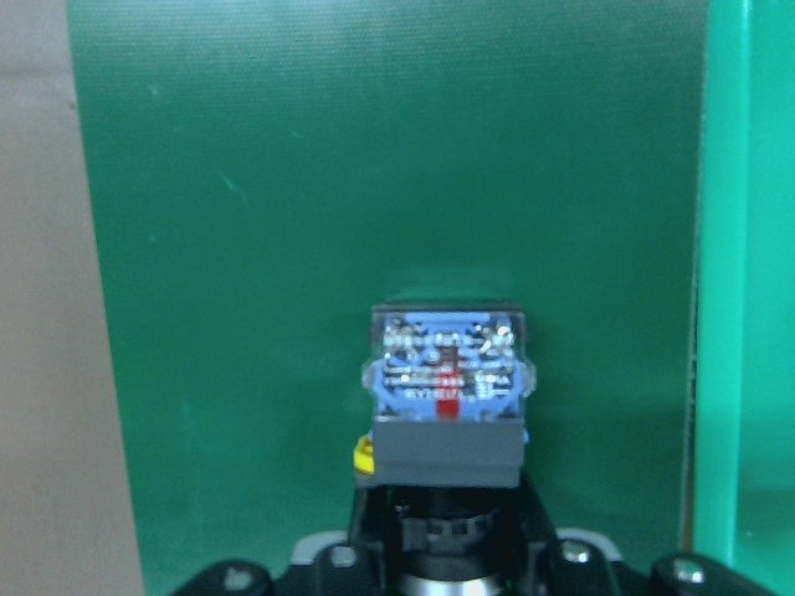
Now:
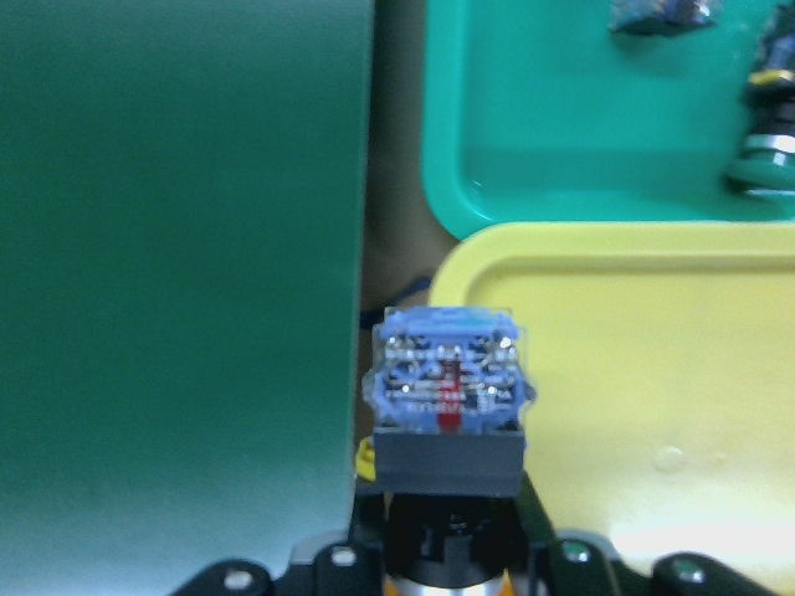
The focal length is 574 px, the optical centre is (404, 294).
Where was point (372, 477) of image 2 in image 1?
on the gripper
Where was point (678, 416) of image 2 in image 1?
out of view
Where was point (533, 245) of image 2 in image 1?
out of view
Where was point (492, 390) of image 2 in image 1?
moved
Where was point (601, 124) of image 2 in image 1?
out of view
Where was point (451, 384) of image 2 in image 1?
moved
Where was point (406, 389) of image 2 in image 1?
moved
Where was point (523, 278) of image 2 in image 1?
out of view
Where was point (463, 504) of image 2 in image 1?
moved
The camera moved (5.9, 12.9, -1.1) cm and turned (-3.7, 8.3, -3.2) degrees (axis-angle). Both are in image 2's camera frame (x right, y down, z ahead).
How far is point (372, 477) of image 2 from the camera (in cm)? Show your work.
Same point in image 1: it moves with the camera, so can't triangulate
Estimated depth ≈ 14.3 cm
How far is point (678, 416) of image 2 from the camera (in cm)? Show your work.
Same point in image 1: out of view, so can't triangulate
Estimated depth ≈ 29.5 cm
